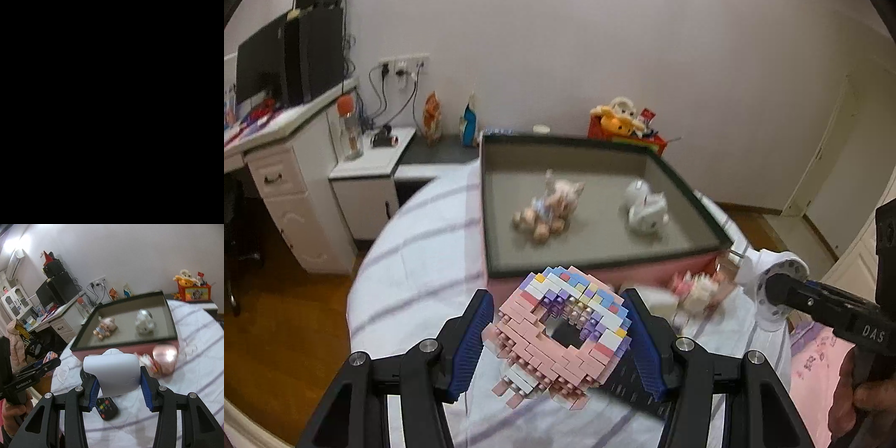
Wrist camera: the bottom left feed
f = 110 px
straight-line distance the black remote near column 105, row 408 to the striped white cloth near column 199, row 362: 21 cm
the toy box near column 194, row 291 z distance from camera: 68 cm
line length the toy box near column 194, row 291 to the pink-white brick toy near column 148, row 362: 95 cm
